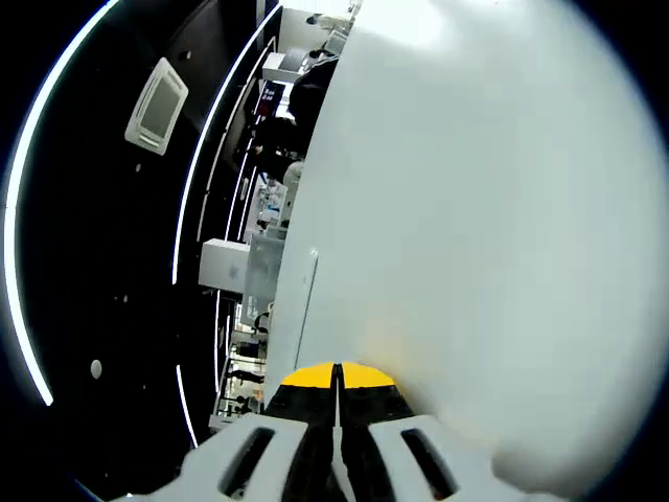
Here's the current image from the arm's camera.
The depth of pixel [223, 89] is 113.7 inches.
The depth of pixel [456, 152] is 3.2 inches.
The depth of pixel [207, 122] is 112.9 inches.
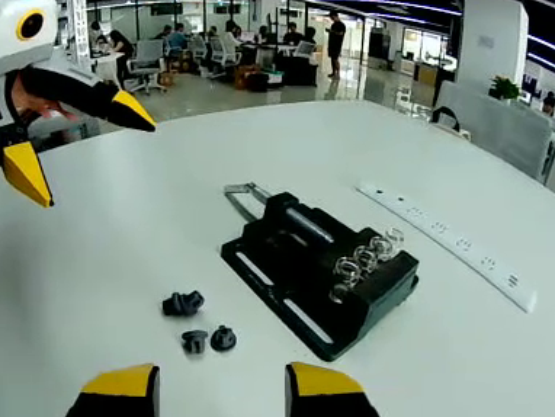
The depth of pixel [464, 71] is 135.3 inches.
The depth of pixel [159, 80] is 157.8 inches.
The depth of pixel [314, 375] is 3.7 inches.
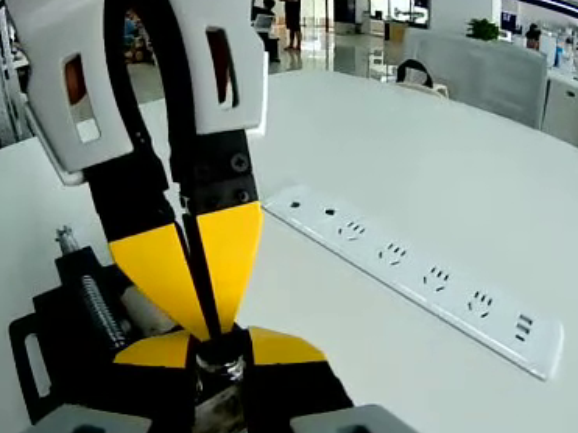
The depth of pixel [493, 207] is 12.5 inches.
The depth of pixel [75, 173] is 3.1 inches.
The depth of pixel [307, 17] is 186.3 inches.
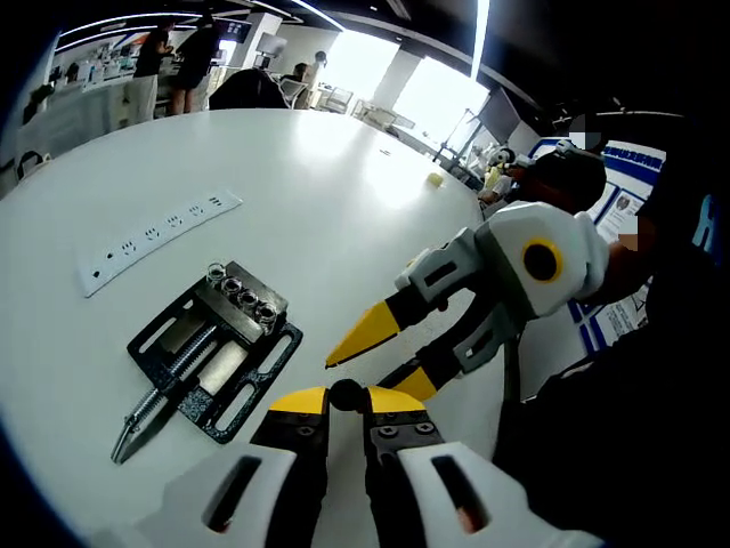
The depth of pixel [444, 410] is 10.8 inches.
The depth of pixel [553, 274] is 4.1 inches.
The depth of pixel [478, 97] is 150.4 inches.
